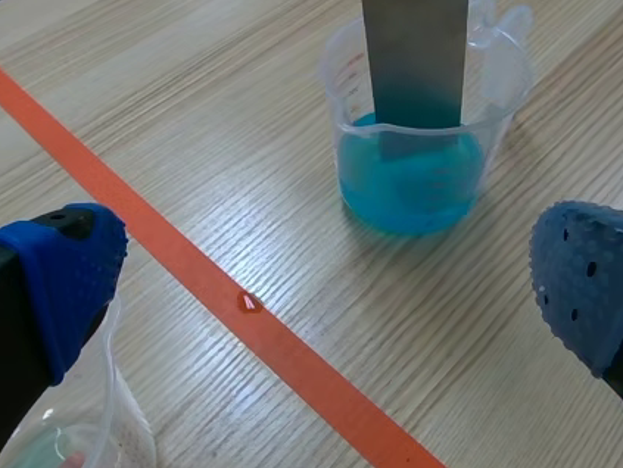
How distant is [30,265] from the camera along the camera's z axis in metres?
0.085

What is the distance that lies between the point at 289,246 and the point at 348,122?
8.0 centimetres

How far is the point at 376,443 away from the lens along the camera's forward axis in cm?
24.5

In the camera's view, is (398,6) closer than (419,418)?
Yes

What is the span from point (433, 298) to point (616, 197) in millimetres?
121

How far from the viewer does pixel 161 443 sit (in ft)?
0.813

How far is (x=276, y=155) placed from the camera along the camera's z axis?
348 millimetres

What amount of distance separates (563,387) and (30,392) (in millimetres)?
229

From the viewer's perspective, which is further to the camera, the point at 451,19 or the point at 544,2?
the point at 544,2

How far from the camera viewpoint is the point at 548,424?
0.247 meters

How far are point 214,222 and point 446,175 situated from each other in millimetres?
128

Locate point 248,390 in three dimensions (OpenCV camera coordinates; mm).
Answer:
(-28, 70, 260)

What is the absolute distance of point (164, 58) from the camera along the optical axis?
0.413m

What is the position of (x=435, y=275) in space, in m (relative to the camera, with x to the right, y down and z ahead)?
(0.061, 0.020, 0.293)

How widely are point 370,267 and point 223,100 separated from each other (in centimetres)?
16.2

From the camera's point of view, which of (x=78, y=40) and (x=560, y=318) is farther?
(x=78, y=40)

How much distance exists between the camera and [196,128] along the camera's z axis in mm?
365

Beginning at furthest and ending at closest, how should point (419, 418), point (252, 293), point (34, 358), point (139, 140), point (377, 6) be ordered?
point (139, 140) > point (252, 293) > point (419, 418) > point (377, 6) > point (34, 358)

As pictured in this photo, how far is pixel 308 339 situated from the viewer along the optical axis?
27.4cm

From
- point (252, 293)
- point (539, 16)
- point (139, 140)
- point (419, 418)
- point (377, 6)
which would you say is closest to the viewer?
point (377, 6)

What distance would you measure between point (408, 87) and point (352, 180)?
59 mm

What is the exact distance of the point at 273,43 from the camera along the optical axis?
1.367ft

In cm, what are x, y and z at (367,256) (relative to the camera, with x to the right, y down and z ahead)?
(2.8, 1.1, 30.1)
